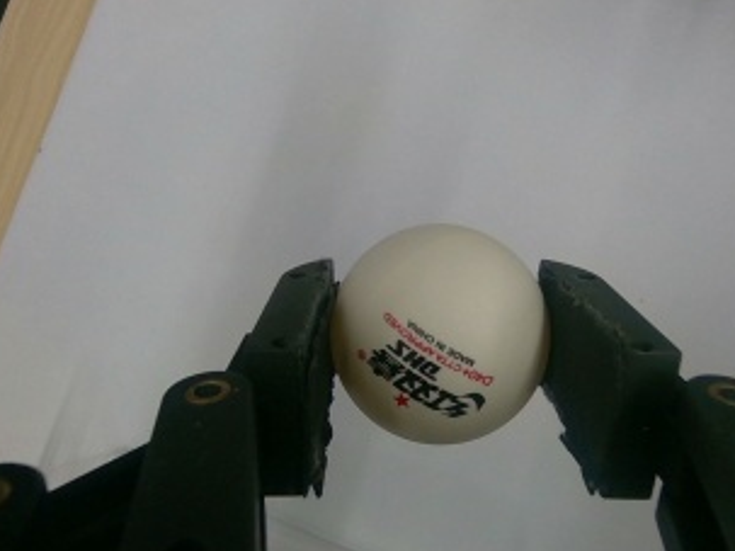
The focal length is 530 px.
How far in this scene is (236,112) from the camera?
323 mm

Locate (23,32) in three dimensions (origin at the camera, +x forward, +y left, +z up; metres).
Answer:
(0.393, 0.252, 0.178)

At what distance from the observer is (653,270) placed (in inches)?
10.14

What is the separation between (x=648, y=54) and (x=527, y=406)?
0.646ft

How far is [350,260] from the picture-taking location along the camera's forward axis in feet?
0.963

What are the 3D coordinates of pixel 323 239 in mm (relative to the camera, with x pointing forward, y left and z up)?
(299, 24, 21)

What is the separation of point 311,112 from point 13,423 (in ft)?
0.854

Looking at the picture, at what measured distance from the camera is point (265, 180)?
0.312 meters

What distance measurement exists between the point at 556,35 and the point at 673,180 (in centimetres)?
10.2

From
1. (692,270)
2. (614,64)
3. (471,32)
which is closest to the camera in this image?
(692,270)

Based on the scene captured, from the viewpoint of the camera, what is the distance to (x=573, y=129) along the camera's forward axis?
0.276 m

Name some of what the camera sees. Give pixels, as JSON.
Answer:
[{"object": "white table tennis ball", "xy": [440, 333]}]

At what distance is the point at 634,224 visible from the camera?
0.861ft

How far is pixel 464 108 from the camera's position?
291 mm

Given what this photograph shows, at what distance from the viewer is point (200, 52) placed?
0.335 m

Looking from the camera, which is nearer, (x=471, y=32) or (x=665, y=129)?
(x=665, y=129)

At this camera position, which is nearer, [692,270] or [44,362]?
[692,270]

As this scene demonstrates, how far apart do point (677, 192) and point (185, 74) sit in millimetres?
296
